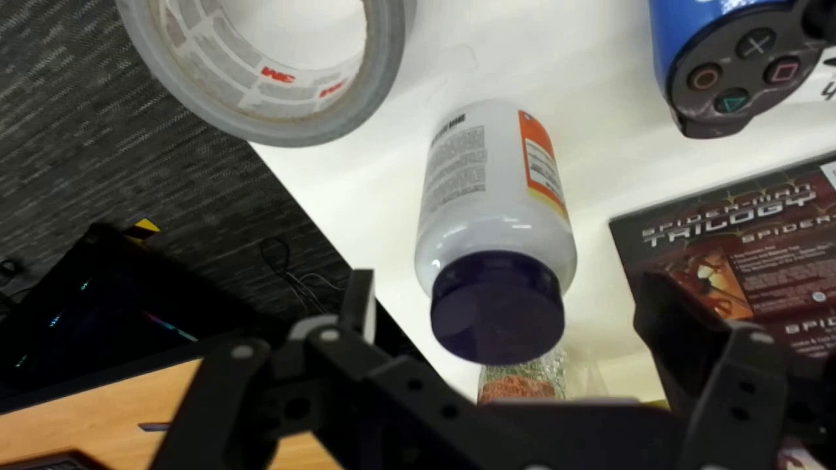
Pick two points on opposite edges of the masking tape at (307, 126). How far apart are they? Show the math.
Actual size ≈ 9.6 cm
Opposite edges: (153, 73), (397, 73)
Apparent size = 397 - 153 = 244 px
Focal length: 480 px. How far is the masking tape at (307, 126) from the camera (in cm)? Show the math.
Distance = focal length · actual size / apparent size = 480 · 9.6 / 244 = 18.9 cm
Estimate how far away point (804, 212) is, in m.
0.22
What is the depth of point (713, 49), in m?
0.16
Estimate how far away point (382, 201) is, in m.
0.28
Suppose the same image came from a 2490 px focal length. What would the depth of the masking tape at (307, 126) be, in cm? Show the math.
Distance = focal length · actual size / apparent size = 2490 · 9.6 / 244 = 98.0 cm
